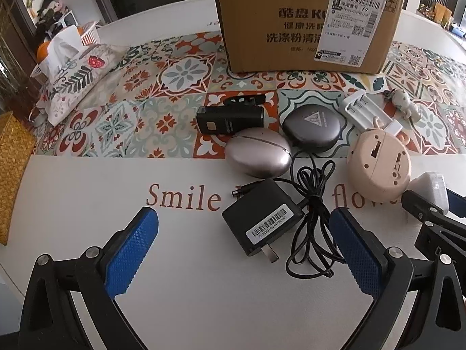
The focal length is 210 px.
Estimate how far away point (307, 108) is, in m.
0.208
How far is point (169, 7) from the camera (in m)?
0.532
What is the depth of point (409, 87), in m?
0.252
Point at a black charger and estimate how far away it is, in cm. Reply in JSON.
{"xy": [265, 212], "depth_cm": 15.4}
